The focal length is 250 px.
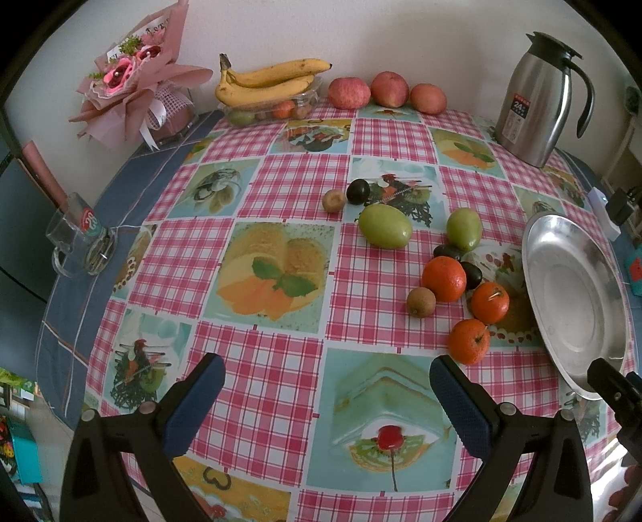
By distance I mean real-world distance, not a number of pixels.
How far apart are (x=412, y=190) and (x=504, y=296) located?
0.544 ft

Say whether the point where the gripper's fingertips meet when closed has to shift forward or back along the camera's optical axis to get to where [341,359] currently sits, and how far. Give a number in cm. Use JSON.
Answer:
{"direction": "forward", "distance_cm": 6.1}

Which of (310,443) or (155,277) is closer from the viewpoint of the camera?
(310,443)

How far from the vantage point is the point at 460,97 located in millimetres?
363

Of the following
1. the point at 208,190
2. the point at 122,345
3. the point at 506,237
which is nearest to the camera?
the point at 122,345

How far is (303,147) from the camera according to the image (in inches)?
12.78

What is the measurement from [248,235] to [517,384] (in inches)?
12.40

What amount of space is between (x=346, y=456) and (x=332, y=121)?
1.498 ft

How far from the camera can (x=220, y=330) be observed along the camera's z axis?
8.31 inches

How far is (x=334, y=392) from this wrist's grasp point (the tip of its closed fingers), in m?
0.071

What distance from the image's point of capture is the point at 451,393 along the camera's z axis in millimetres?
81

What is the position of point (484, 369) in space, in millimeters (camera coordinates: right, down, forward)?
(141, 77, 176)

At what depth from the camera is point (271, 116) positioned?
0.376 metres

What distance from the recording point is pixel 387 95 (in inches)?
14.20

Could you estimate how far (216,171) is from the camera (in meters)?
0.324

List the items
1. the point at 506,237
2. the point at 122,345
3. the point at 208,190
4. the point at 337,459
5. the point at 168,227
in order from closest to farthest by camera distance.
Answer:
1. the point at 337,459
2. the point at 122,345
3. the point at 506,237
4. the point at 168,227
5. the point at 208,190

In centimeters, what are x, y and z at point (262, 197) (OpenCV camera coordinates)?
(-7.8, -10.5, 28.5)

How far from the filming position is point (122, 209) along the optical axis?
0.323 metres

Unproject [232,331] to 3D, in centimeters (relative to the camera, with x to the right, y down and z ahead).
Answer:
(-8.4, 4.4, 21.0)

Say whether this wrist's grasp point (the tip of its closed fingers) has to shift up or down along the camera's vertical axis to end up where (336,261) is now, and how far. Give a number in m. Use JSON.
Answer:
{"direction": "up", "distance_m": 0.055}

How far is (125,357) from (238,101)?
0.430m

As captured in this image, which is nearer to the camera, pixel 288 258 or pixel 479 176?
pixel 288 258

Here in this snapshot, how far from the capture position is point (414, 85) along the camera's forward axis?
14.64 inches

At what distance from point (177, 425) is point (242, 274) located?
0.620ft

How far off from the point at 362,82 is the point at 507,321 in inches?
17.85

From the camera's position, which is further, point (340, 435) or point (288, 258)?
point (288, 258)

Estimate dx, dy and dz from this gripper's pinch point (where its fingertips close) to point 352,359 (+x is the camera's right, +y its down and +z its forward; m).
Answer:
(0.022, 0.027, 0.061)
